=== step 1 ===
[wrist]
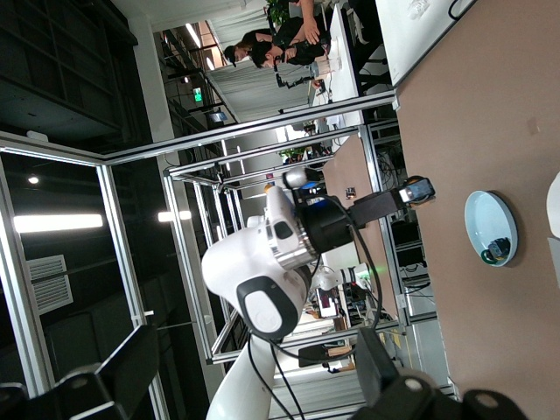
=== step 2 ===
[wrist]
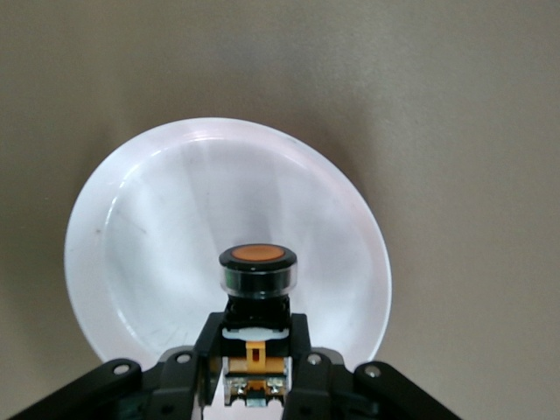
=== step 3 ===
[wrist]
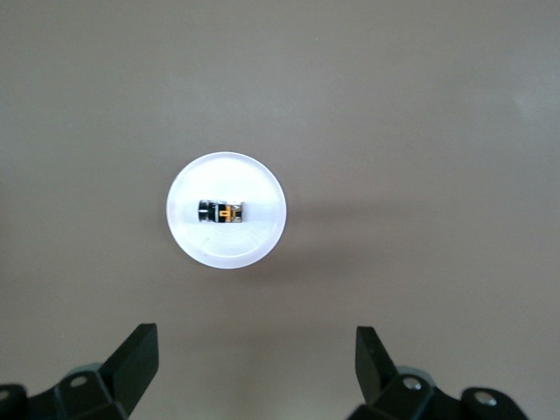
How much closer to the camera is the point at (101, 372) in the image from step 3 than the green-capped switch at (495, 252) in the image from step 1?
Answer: 66.0 centimetres
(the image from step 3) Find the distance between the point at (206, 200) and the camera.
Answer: 53.3 centimetres
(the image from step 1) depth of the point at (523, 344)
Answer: 77.7 centimetres
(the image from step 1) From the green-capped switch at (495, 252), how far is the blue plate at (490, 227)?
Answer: 6.4 centimetres
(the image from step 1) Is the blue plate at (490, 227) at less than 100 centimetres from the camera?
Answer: yes
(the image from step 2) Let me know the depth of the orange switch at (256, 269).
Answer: 13.4 centimetres
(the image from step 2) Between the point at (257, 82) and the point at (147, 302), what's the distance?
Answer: 14.7 centimetres
